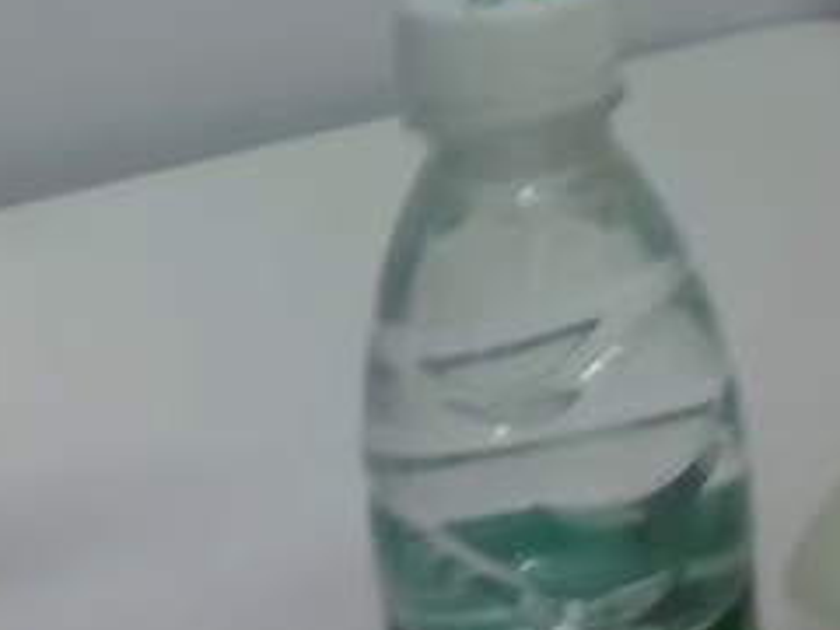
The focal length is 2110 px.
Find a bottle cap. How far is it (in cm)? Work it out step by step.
Location: (505, 40)
Edge pixels: (395, 61), (609, 23)
Size in pixels = √((609 − 395)² + (61 − 23)²) = 217 px
Real size ≈ 3.1 cm
Depth = focal length × real size ÷ size in pixels = 2110 × 3.1 ÷ 217 = 30.1 cm
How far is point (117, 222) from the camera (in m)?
0.736
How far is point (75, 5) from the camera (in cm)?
77.4
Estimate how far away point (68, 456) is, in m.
0.574
